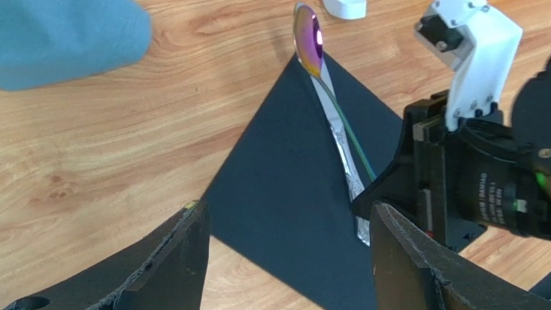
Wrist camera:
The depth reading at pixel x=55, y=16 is 32 centimeters.
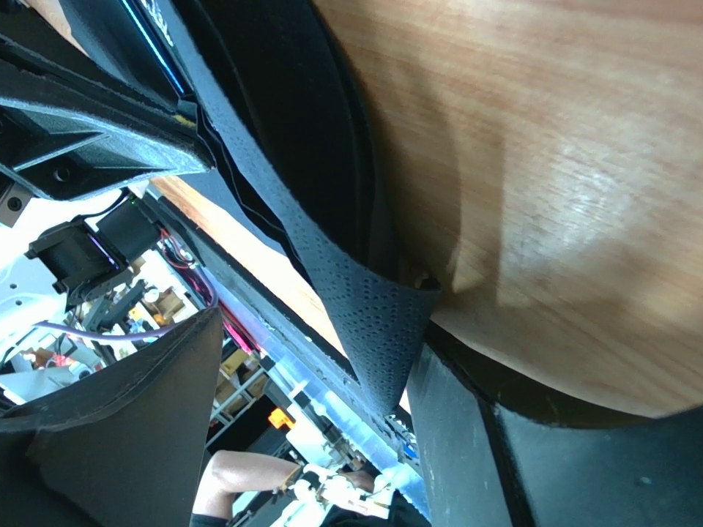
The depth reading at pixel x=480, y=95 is 7 centimeters.
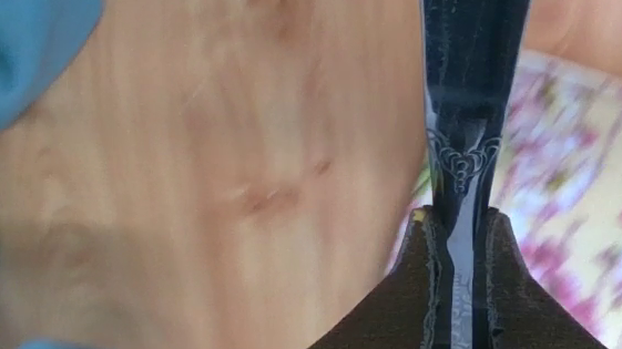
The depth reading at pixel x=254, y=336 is 37 centimeters.
